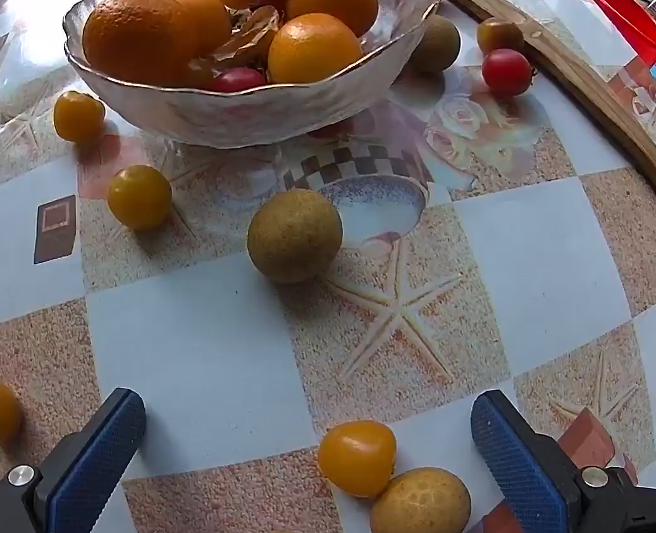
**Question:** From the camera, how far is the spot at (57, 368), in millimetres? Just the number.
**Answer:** 107

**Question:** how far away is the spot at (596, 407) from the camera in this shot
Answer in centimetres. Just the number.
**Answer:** 11.3

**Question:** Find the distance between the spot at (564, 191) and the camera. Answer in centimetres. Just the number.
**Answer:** 13.7

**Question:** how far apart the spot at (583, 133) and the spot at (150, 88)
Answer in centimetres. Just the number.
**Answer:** 17.7

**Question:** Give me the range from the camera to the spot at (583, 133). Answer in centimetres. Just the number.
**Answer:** 14.7

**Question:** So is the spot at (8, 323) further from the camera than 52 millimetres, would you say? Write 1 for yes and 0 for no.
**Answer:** 1

